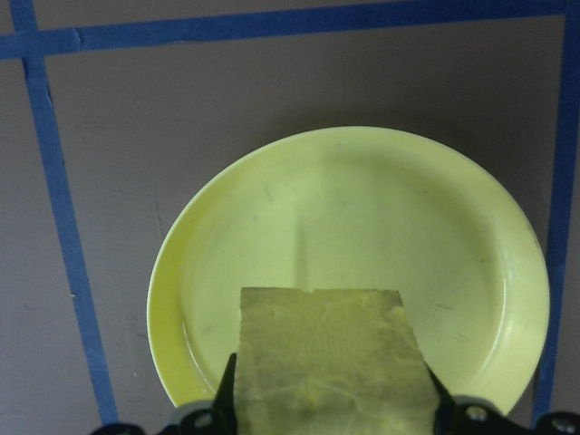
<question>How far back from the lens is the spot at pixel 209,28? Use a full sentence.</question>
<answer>Relative to the camera, the spot at pixel 209,28 sits at a depth of 178 mm.</answer>
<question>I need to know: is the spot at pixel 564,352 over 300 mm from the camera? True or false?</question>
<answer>False.</answer>
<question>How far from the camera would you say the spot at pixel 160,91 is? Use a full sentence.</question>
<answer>From the lens, the spot at pixel 160,91 is about 186 mm away.</answer>
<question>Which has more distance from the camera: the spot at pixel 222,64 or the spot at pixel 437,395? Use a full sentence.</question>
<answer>In terms of distance to the camera, between the spot at pixel 437,395 and the spot at pixel 222,64 the larger belongs to the spot at pixel 222,64.</answer>
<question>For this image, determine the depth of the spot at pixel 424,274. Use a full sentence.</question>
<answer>In camera coordinates, the spot at pixel 424,274 has a depth of 205 mm.</answer>
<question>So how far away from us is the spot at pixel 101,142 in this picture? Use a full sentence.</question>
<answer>The spot at pixel 101,142 lies at roughly 192 mm from the camera.</answer>
